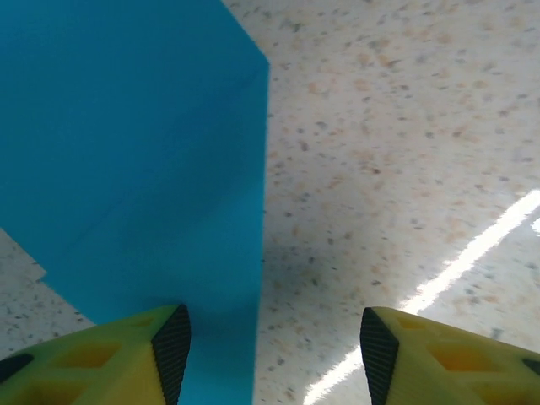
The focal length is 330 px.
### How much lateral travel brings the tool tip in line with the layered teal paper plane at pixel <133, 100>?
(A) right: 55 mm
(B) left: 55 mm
B

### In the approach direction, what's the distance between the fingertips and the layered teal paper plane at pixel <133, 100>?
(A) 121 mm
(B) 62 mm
B

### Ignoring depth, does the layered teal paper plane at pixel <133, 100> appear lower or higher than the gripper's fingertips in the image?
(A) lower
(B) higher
B

